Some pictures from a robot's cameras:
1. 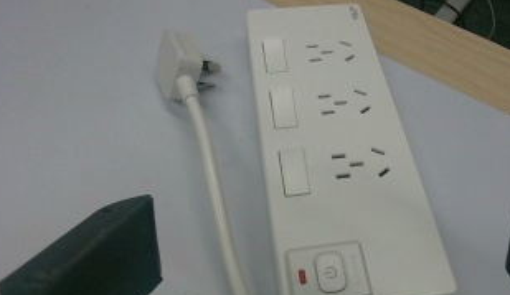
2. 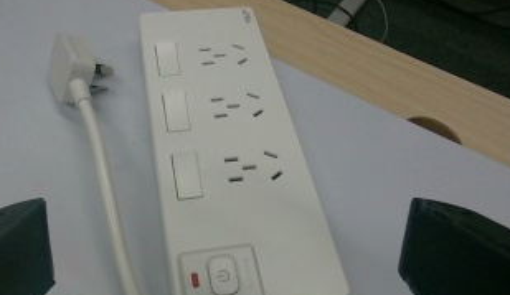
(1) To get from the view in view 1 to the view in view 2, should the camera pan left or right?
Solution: Right
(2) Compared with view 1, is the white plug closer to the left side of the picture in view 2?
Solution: Yes
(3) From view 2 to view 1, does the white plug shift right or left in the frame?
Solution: Right
